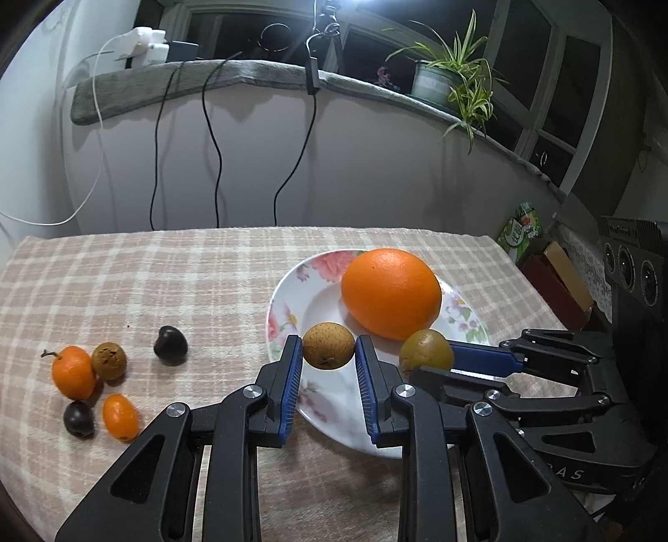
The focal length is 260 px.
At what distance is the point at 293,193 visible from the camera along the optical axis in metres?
0.461

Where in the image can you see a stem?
[46, 353]

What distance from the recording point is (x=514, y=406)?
0.076 meters

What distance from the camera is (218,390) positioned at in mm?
143

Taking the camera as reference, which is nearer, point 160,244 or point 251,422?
point 251,422

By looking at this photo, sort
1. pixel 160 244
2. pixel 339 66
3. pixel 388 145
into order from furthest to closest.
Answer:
pixel 339 66 > pixel 388 145 > pixel 160 244

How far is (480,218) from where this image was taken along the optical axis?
66.2 cm

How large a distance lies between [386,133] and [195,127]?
1.107 feet

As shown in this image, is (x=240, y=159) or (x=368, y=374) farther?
(x=240, y=159)

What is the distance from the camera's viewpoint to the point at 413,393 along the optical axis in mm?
75

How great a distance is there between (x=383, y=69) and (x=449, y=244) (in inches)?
39.89

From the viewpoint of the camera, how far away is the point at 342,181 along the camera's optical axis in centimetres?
47.2

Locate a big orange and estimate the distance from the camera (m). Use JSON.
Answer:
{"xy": [390, 292], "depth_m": 0.164}

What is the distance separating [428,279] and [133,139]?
0.462 metres

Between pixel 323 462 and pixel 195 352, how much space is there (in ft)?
0.367

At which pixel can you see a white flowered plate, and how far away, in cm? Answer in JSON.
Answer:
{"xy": [288, 300], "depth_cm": 17.6}

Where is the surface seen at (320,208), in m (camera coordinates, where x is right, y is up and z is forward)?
(-0.018, 0.138, 0.501)

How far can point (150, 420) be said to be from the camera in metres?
0.111

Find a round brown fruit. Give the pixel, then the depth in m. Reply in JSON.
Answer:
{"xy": [328, 345], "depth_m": 0.118}

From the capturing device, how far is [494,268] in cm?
35.5

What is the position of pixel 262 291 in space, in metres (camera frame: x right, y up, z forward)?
(-0.057, -0.012, 0.214)
